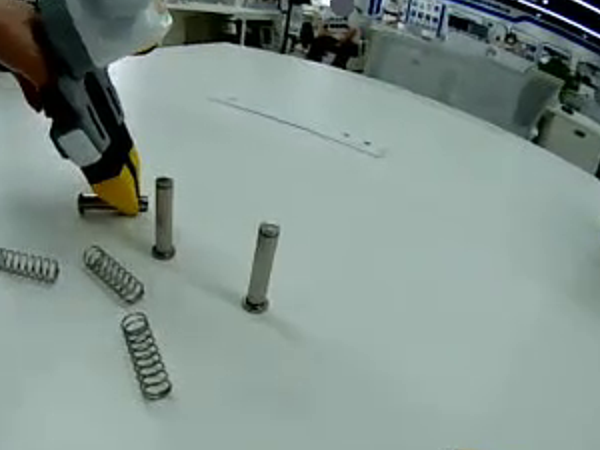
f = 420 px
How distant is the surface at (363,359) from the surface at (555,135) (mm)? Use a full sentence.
The distance from the surface at (555,135) to the surface at (363,359) is 2427 millimeters.
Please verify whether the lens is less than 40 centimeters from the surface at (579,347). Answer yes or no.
yes
